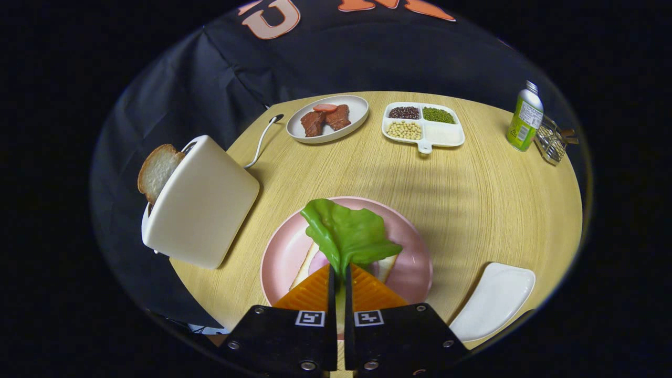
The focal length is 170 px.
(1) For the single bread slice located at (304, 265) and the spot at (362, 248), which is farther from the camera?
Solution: single bread slice located at (304, 265)
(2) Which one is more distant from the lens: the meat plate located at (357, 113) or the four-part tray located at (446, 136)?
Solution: meat plate
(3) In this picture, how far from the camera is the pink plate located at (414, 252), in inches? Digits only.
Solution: 6.8
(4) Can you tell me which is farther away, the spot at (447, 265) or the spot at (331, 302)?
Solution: spot at (447, 265)
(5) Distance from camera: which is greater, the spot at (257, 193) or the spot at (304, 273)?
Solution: spot at (257, 193)
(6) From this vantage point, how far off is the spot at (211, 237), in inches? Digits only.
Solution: 8.6
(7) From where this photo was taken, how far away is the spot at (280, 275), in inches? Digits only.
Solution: 7.7
